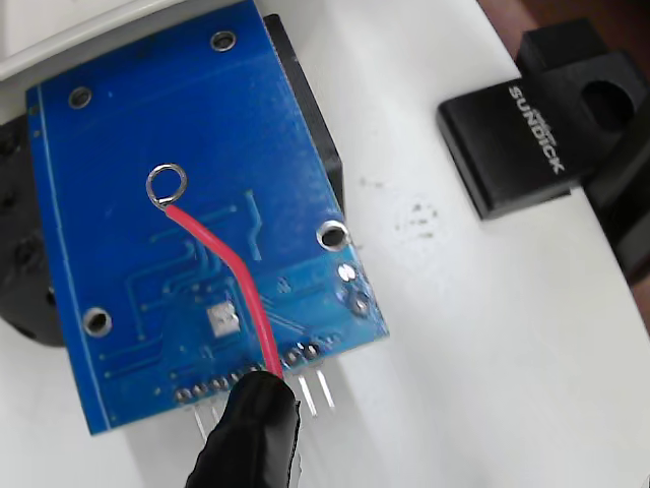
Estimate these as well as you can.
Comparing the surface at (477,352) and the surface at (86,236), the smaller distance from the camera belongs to the surface at (86,236).
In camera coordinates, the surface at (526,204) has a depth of 273 mm.
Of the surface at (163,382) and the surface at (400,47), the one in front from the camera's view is the surface at (163,382).
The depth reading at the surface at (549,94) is 282 mm.
